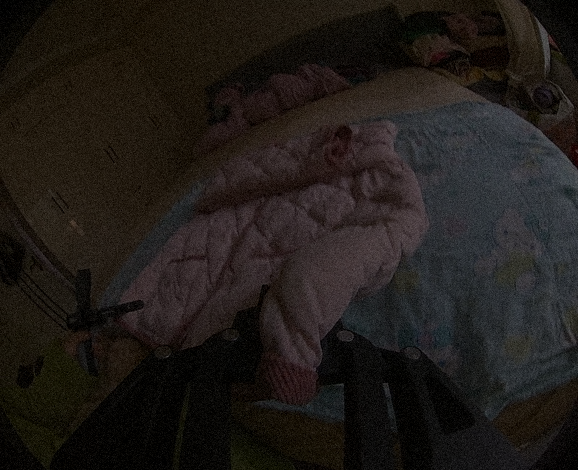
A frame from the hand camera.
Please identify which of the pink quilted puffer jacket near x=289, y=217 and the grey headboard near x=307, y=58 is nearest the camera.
the pink quilted puffer jacket
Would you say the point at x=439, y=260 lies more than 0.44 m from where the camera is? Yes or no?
no
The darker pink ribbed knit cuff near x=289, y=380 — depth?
0.062 m
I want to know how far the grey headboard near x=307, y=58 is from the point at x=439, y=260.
2.106 m
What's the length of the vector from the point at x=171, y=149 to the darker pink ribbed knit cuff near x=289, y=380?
3.026 m
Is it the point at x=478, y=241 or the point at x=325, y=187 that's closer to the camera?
the point at x=478, y=241
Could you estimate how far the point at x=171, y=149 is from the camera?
2.415 m
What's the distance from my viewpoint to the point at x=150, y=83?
2.043 m
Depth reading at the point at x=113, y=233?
1.768 m
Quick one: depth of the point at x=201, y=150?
1.626 m
